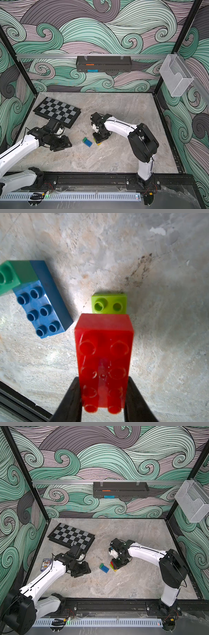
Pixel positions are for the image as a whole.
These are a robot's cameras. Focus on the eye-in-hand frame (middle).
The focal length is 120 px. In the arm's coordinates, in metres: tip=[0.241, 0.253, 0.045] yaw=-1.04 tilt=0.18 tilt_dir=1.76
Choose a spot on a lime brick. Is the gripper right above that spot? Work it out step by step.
Lime brick: pixel (108, 303)
Spot straight below the gripper: (100, 383)
Offset right in the image ≈ 0.001 m
Offset up in the image ≈ 0.053 m
Image right, in the arm's axes = (cos(yaw), sin(yaw)) = (cos(-1.04), sin(-1.04)) = (0.506, -0.862)
Image up, in the arm's axes = (-sin(yaw), cos(yaw)) = (0.862, 0.506)
Move = offset right * image right + offset up * image up = 0.001 * (0.506, -0.862) + 0.053 * (0.862, 0.506) = (0.046, 0.026) m
Goal = tip + move = (0.241, 0.253) + (0.046, 0.026) = (0.287, 0.279) m
Distance to move = sqrt(0.046^2 + 0.026^2) = 0.053 m
Lined up (within 0.02 m)? 0.053 >= 0.02, so no
